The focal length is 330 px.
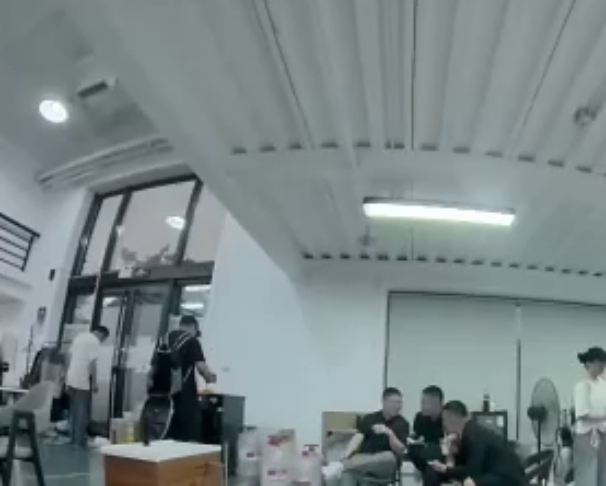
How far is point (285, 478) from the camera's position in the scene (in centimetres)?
258.5

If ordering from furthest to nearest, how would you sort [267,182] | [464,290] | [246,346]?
[246,346]
[464,290]
[267,182]

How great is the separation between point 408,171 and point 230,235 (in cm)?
306.7

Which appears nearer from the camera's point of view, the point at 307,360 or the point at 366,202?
the point at 366,202

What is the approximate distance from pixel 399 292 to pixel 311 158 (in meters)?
2.10

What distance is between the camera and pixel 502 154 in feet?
7.18

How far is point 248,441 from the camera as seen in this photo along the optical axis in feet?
10.33

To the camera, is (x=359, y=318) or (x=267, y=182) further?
(x=359, y=318)

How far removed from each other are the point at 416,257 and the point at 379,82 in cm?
237.5

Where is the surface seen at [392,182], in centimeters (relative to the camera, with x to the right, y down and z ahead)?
(69.8, -51.4, 277.6)

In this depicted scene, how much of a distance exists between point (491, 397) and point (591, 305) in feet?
6.72

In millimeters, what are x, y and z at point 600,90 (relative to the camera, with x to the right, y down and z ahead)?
(1548, -1065, 1474)

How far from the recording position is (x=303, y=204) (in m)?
3.36

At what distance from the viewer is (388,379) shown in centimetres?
354.4

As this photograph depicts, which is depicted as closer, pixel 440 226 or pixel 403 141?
pixel 403 141

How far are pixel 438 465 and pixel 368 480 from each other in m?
0.68

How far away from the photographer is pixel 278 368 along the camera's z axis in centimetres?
388.0

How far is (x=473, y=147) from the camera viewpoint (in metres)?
2.23

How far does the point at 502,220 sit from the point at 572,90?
3.441 feet

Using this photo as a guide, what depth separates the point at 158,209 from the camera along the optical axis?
6.33m

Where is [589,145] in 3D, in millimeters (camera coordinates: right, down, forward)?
(1820, -851, 1803)

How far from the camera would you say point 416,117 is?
2.18m

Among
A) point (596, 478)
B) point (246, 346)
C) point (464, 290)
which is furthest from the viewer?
point (246, 346)
